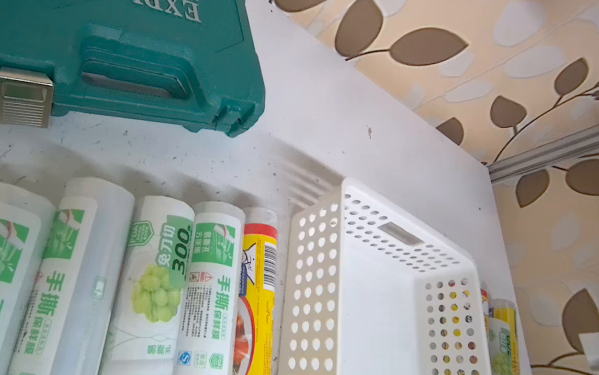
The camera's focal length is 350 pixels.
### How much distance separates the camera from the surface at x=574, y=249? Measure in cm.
79.2 cm

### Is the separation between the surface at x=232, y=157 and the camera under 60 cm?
yes

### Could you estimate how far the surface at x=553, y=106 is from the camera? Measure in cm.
76.1 cm

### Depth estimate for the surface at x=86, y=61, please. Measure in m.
0.243 m

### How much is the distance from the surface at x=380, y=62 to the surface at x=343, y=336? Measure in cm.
43.4 cm

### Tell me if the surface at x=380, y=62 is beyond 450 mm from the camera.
yes

